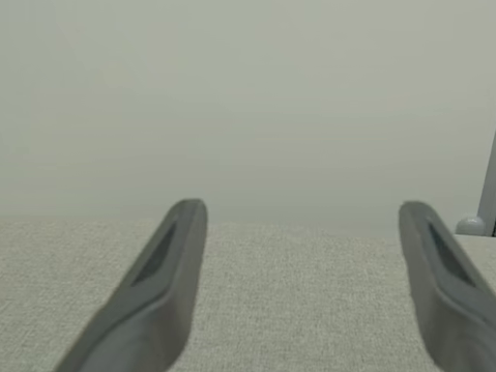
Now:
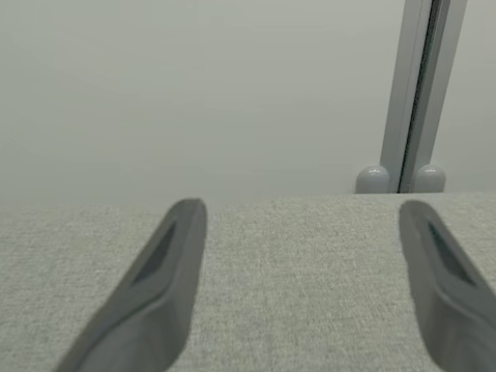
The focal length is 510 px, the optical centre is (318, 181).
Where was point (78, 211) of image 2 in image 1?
[288, 230]
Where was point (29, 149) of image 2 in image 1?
[216, 185]
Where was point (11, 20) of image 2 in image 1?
[219, 95]
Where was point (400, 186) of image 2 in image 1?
[493, 233]
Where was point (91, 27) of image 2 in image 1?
[271, 102]
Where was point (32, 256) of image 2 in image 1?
[273, 252]
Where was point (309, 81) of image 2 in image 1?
[424, 147]
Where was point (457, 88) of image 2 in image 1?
out of view
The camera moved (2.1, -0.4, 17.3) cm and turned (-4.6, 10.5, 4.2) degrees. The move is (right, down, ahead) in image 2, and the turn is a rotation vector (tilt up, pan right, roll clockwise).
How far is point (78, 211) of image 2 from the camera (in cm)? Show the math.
Match in image 1: (288, 230)
Lens distortion: small
Corrected for the turn = (288, 230) rotated by (4.6, -10.5, -4.2) degrees = (195, 195)
Parallax in x = 195 - 78 = 117 px
Pixels from centre = 195 - 318 = -123 px
Depth = (focal length · move right - pixels from centre · move ahead) / parallax = (510 · 2.1 - (-123) · 17.3) / 117 = (1071 - (-2127.9)) / 117 = 3198.9 / 117 = 27.3 cm
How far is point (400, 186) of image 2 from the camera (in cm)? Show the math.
Match in image 1: (493, 233)
Lens distortion: small
Corrected for the turn = (493, 233) rotated by (4.6, -10.5, -4.2) degrees = (395, 181)
Parallax in x = 395 - 400 = -5 px, too small to triangulate
Depth by eye ≈ 64.9 cm
